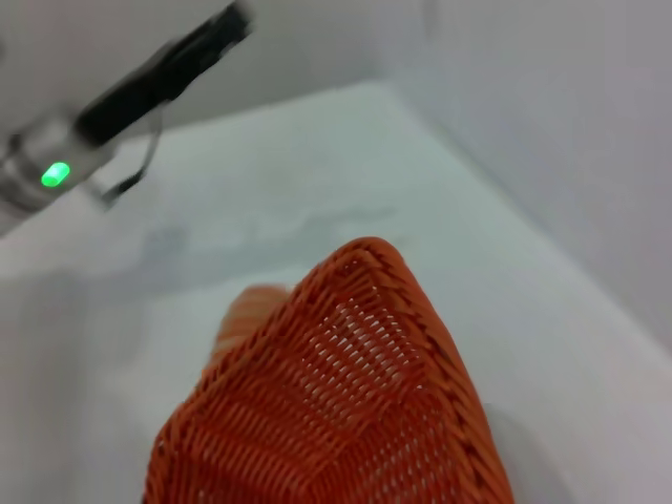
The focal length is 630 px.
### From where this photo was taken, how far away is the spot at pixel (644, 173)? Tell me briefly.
Looks like 41.8 cm.

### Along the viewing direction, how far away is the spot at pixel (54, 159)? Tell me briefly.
Around 43.6 cm.

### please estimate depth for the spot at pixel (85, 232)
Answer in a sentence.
Its depth is about 65.1 cm.

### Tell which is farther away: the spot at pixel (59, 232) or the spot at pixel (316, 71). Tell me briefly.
the spot at pixel (316, 71)

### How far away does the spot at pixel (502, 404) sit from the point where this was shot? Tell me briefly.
Depth: 45.0 cm.

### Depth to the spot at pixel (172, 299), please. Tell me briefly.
Maybe 56.8 cm.

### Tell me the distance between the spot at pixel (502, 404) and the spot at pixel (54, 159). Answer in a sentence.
The distance is about 35.3 cm.

